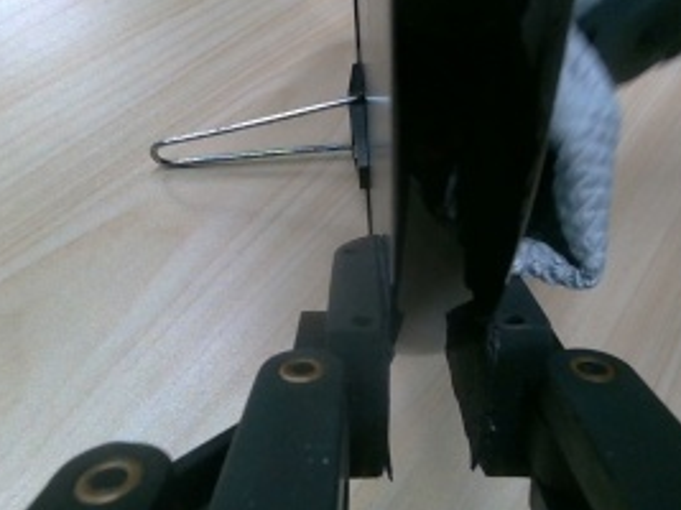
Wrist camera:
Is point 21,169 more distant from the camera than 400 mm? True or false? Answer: false
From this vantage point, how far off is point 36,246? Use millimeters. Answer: 177 mm
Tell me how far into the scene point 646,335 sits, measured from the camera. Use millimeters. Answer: 190 mm
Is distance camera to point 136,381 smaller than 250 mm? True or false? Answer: true
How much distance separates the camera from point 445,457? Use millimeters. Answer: 162 mm
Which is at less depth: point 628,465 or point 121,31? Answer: point 628,465
